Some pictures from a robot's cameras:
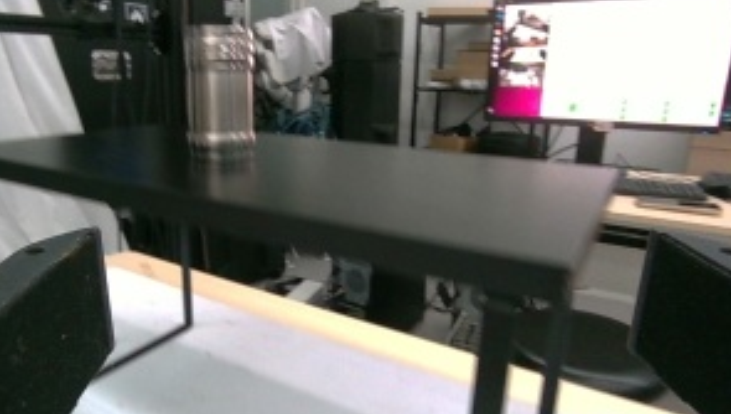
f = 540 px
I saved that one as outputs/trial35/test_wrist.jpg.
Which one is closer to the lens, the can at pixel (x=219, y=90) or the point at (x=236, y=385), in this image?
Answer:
The can at pixel (x=219, y=90).
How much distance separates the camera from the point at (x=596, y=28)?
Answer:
Around 60.1 inches.
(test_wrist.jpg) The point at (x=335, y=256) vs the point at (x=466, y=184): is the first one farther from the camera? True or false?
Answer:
False.
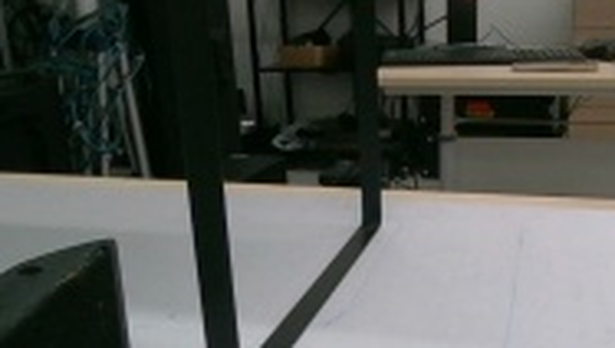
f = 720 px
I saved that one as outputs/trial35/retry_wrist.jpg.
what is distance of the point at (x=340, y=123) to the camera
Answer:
Around 133.8 inches.
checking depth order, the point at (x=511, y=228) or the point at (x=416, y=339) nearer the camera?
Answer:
The point at (x=416, y=339).
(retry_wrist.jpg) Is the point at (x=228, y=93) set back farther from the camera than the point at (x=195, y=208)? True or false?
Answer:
True.
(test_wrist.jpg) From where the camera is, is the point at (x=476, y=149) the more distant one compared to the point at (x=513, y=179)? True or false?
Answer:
True.
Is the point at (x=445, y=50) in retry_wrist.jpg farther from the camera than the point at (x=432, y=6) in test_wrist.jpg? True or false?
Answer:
False.
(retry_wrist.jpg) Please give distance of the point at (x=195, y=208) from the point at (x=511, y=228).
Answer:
Around 9.4 inches.
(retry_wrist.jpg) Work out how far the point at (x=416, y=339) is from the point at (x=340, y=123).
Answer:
Around 123.2 inches.
